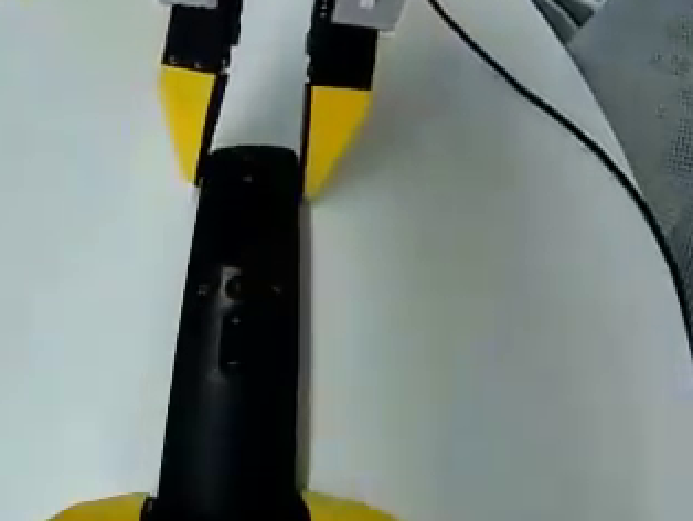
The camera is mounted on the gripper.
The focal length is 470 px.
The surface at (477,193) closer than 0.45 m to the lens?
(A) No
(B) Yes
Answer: (B)
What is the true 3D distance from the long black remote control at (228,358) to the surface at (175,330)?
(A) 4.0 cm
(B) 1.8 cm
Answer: (A)
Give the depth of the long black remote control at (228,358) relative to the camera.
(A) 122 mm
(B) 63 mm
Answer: (A)
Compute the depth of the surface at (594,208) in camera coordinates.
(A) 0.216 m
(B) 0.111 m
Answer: (A)
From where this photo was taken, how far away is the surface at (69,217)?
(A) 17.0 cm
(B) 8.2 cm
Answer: (A)
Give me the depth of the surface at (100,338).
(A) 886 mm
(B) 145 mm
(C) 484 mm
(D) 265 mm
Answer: (B)
